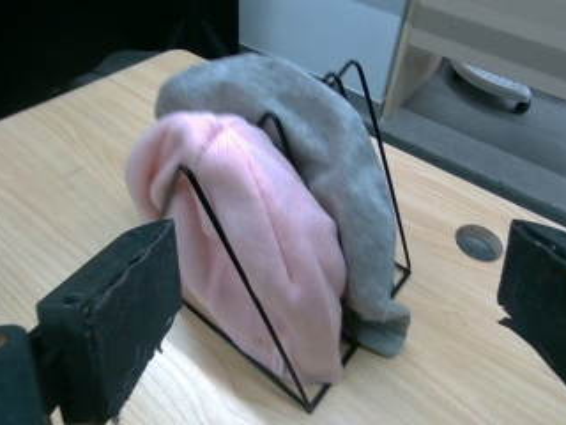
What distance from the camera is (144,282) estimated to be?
7.7 cm

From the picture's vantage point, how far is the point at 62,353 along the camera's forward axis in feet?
0.203

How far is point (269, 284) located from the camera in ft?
0.633

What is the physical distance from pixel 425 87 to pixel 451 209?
1.501 meters

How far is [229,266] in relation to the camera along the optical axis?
9.20 inches

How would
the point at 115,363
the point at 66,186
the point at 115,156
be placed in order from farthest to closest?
the point at 115,156 > the point at 66,186 > the point at 115,363

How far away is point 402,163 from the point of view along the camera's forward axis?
1.535 ft

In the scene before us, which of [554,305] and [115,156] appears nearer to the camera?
[554,305]

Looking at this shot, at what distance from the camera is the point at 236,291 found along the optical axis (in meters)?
0.244

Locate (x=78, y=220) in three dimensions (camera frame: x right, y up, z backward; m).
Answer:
(-0.202, -0.008, -0.393)

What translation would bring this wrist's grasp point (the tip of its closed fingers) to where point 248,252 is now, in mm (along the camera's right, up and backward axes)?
(-32, -13, -78)

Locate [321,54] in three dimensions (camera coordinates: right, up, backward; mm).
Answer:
(156, 645, -1554)

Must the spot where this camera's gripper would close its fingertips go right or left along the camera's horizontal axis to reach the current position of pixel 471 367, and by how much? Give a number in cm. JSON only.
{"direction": "right", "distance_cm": 13.7}

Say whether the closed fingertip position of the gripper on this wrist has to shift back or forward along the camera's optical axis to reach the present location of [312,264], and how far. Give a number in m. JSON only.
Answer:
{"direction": "forward", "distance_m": 0.080}

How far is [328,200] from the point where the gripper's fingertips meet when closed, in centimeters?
11.2

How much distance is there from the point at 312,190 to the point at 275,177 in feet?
0.172

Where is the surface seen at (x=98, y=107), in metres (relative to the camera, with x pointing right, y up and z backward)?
(-0.245, 0.140, -0.525)

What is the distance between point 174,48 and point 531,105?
154.8 centimetres

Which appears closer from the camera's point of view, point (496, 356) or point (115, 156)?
point (496, 356)

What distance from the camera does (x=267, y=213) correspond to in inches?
7.00

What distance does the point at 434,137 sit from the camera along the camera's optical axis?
4.839 feet

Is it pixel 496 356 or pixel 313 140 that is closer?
pixel 313 140

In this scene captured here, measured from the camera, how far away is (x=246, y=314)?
9.98 inches

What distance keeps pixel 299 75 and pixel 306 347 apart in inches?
6.22

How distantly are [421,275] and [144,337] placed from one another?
0.326 metres

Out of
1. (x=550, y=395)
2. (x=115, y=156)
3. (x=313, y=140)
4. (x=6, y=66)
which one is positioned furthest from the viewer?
(x=6, y=66)

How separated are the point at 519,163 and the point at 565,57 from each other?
0.429 meters
